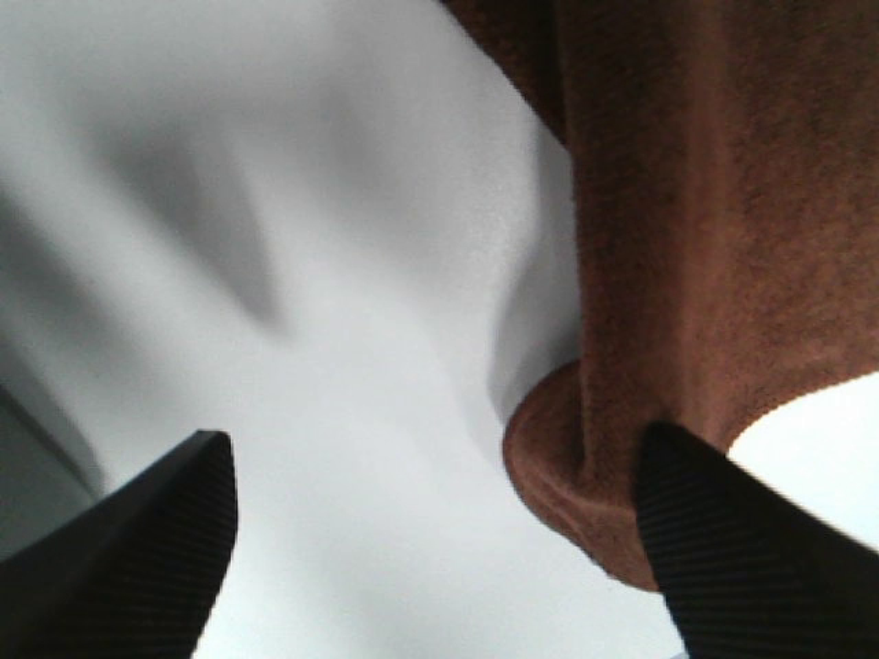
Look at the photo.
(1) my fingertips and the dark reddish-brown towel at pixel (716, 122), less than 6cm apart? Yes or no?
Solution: no
